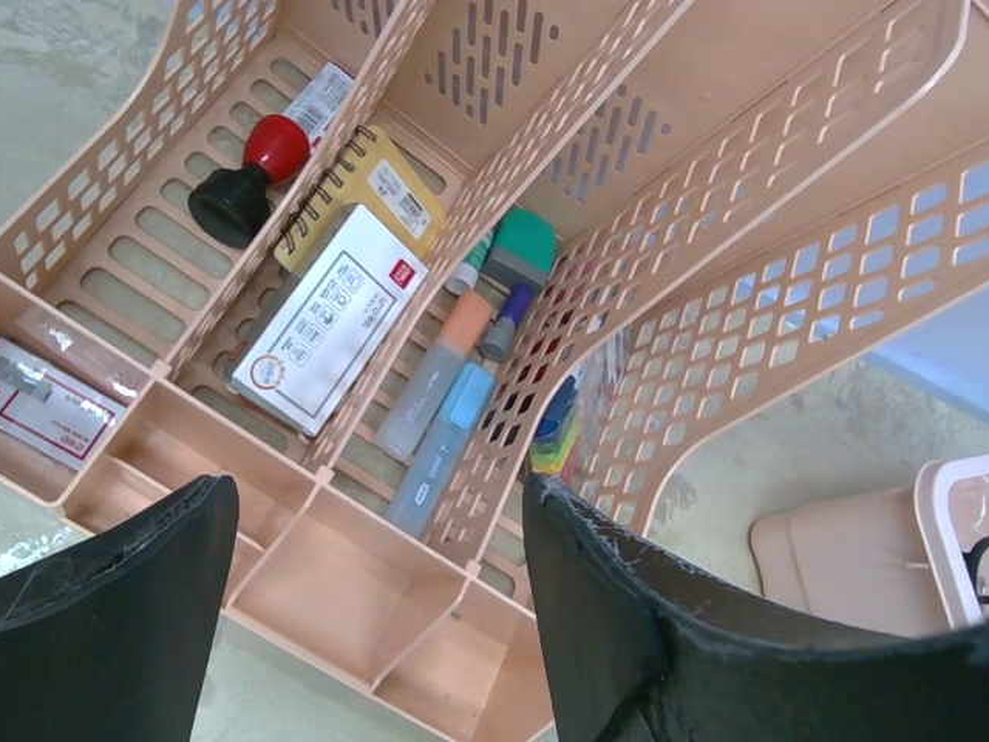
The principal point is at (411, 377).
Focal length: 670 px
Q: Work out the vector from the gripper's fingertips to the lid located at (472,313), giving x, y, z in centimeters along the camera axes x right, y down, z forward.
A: 4.5, -6.5, 26.5
